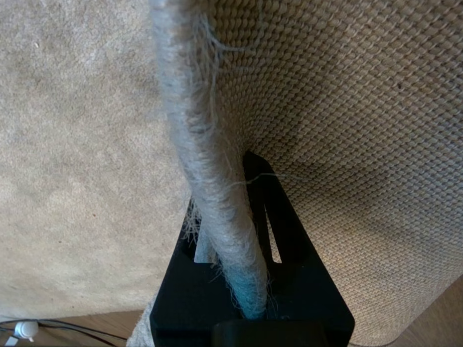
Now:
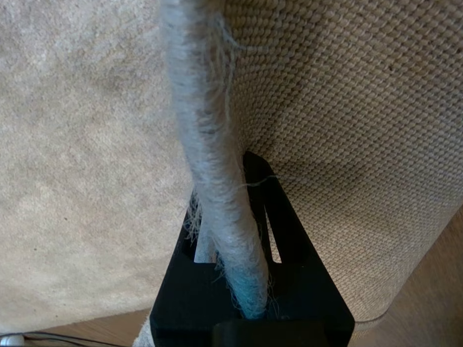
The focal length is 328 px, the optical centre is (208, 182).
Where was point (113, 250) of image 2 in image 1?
[138, 249]
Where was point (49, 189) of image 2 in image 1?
[81, 186]
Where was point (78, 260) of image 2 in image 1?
[101, 255]
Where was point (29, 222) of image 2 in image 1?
[57, 215]
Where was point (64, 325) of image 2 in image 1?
[79, 316]
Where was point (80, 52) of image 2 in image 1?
[131, 53]
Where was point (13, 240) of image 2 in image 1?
[39, 231]
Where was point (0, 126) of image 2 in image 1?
[40, 121]
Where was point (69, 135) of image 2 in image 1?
[108, 134]
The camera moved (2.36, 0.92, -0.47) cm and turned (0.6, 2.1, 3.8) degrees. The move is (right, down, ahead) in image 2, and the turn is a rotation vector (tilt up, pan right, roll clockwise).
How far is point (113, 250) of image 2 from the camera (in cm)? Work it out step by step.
Match in image 1: (138, 249)
Lens distortion: small
Corrected for the turn = (138, 249) rotated by (-0.6, -2.1, -3.8) degrees = (130, 258)
Disparity in x = 130 - 113 = 17 px
Pixels from centre = 130 - 208 = -78 px
Depth = (focal length * move right - pixels from centre * move ahead) / disparity = (328 * 2.36 - (-78) * (-0.47)) / 17 = (774.08 - 36.66) / 17 = 737.42 / 17 = 43.4 cm
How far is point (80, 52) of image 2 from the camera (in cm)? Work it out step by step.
Match in image 1: (131, 53)
Lens distortion: small
Corrected for the turn = (131, 53) rotated by (-0.6, -2.1, -3.8) degrees = (110, 62)
Disparity in x = 110 - 80 = 30 px
Pixels from centre = 110 - 208 = -98 px
Depth = (focal length * move right - pixels from centre * move ahead) / disparity = (328 * 2.36 - (-98) * (-0.47)) / 30 = (774.08 - 46.06) / 30 = 728.02 / 30 = 24.3 cm
